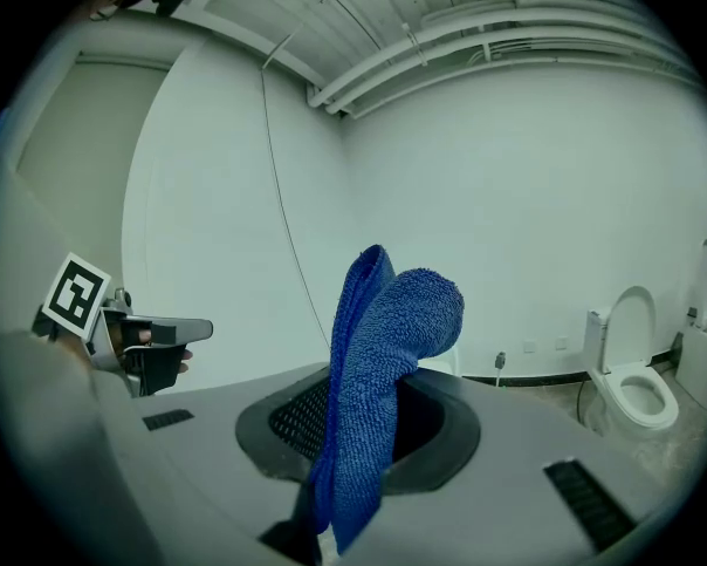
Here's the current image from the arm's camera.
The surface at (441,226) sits 114.3 cm from the camera.
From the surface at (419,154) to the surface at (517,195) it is 77.0 cm.
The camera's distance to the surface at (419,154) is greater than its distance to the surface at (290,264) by 15.3 cm.
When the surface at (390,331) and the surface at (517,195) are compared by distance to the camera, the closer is the surface at (390,331).
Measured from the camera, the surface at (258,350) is 76.1 cm away.
